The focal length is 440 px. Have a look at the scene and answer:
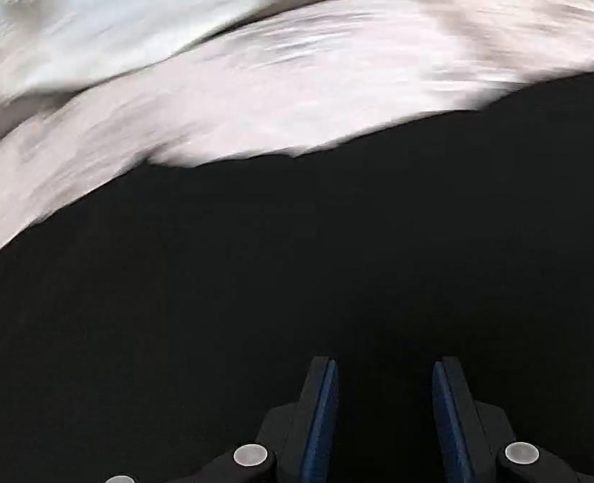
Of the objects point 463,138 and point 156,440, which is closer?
point 156,440

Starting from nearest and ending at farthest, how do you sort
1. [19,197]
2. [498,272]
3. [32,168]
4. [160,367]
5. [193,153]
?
[498,272] < [160,367] < [193,153] < [19,197] < [32,168]

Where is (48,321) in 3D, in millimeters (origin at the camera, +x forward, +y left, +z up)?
(227, 148, -43)

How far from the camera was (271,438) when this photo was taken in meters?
0.09

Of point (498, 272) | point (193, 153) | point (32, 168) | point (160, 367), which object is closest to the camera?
point (498, 272)

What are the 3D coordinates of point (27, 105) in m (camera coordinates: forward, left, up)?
(0.596, 0.445, 0.216)

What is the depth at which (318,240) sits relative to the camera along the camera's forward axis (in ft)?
0.60

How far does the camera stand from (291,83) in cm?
32.0

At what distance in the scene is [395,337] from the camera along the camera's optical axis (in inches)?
5.80

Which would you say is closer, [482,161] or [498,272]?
[498,272]

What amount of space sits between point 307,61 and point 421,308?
25.7 centimetres

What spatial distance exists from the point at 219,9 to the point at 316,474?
506 mm

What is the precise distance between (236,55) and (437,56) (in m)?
0.21

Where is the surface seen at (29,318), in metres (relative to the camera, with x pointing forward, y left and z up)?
(0.237, 0.170, -0.044)

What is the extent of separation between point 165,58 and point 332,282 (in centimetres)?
44.9

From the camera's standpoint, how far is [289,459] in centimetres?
8.1

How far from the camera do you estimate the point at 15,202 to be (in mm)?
404

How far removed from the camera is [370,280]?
165 millimetres

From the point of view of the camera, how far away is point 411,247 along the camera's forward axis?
6.58 inches

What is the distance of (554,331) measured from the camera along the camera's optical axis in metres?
0.12

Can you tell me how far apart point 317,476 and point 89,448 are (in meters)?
0.13

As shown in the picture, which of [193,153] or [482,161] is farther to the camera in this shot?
[193,153]

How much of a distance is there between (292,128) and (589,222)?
0.18 meters
